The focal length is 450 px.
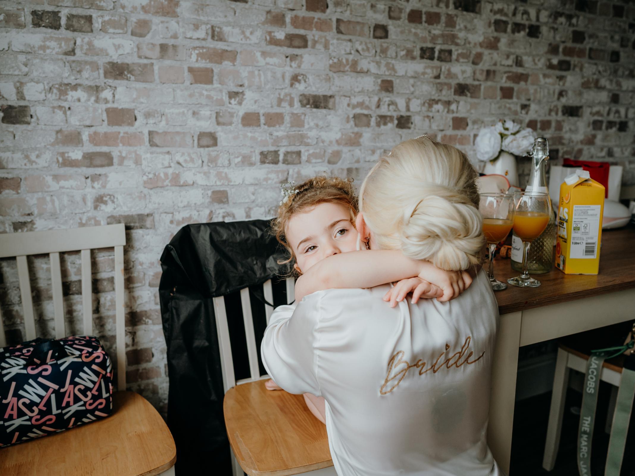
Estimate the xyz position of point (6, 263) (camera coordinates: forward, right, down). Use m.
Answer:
(1.52, -1.04, 0.09)

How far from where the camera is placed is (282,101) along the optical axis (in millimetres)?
1786

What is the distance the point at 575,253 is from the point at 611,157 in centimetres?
161

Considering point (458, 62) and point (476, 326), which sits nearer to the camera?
point (476, 326)

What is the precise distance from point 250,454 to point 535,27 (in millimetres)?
2335

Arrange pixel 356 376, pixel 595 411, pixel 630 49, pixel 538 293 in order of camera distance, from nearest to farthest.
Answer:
pixel 356 376 < pixel 538 293 < pixel 595 411 < pixel 630 49

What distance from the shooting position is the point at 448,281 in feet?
2.88

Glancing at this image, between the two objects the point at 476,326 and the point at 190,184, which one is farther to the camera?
the point at 190,184

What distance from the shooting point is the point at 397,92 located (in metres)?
2.00

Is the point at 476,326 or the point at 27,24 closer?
the point at 476,326

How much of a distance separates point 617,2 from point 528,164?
3.39 ft

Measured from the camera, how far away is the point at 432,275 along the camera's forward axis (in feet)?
2.89

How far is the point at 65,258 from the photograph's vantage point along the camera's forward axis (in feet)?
5.21

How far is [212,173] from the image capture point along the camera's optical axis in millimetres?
1724

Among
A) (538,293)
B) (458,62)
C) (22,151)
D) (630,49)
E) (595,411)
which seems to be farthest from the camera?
(630,49)

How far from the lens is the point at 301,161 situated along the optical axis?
1.86 metres

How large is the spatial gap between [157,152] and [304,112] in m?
0.60

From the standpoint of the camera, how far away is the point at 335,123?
6.23 feet

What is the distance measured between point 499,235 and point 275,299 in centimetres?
85

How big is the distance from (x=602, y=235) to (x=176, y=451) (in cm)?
193

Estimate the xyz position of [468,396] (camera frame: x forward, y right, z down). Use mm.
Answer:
(918, 306, 322)

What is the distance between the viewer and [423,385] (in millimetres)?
848

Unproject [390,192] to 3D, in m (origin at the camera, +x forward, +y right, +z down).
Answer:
(0.85, 0.14, -0.08)
